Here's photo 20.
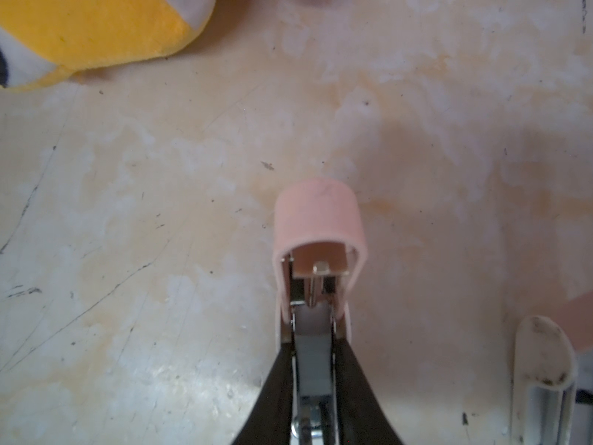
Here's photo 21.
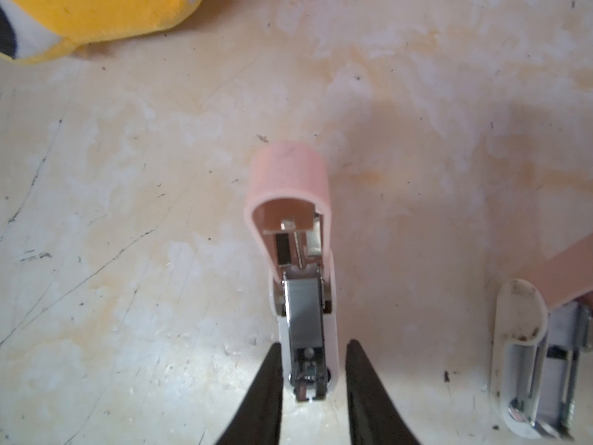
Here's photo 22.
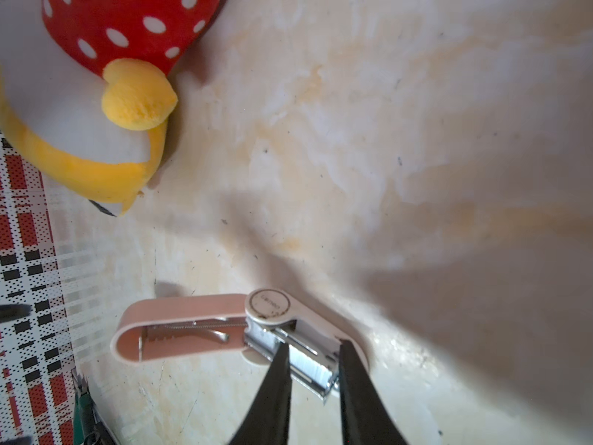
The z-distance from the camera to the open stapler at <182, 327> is 4.8 inches.
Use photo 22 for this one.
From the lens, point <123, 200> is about 7.5 inches away.
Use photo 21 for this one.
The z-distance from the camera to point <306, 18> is 5.1 inches.
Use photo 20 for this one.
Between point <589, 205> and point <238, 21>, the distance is 7.7 inches.
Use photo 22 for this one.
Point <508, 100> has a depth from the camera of 2.7 inches.
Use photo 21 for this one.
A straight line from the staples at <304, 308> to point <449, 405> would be 3.5 inches long.
